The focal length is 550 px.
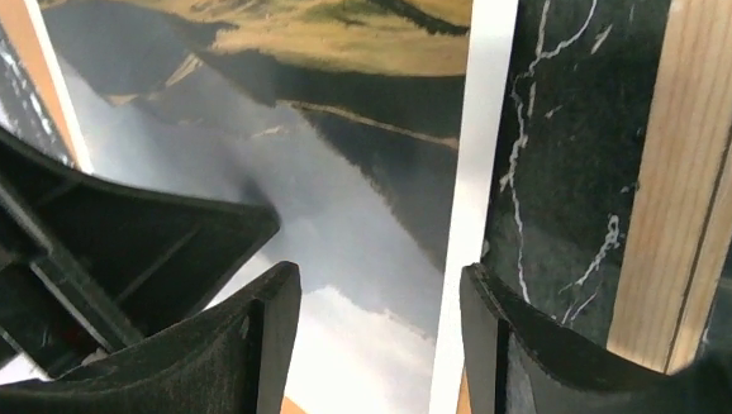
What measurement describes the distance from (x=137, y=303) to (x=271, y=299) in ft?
0.343

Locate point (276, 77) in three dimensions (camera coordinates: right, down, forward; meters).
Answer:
(-0.032, -0.047, 0.203)

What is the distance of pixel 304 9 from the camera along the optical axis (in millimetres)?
177

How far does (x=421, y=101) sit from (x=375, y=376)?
0.144 m

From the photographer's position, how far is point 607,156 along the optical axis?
13.7 cm

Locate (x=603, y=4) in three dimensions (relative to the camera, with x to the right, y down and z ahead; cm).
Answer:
(5.4, -4.6, 12.1)

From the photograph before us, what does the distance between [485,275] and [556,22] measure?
64mm

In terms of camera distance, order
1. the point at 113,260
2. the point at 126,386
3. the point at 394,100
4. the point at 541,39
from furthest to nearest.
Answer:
the point at 113,260 > the point at 394,100 > the point at 541,39 > the point at 126,386

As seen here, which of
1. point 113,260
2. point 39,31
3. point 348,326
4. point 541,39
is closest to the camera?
point 541,39

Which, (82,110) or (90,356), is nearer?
(90,356)

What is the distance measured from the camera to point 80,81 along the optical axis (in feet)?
1.050

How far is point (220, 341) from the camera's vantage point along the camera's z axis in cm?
9.1

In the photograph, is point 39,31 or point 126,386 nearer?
point 126,386

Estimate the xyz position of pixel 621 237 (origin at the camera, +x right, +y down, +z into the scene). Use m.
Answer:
(0.069, 0.008, 0.144)

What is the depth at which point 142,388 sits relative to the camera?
6.5 cm

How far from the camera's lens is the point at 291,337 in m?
0.137

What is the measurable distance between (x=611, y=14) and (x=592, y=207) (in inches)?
2.00

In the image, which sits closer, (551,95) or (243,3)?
(551,95)

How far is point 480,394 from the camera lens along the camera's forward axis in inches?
4.16

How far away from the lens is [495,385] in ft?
0.298

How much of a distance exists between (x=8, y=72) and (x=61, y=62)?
0.378 ft

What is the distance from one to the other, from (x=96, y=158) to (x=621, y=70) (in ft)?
1.066

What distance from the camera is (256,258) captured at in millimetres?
277
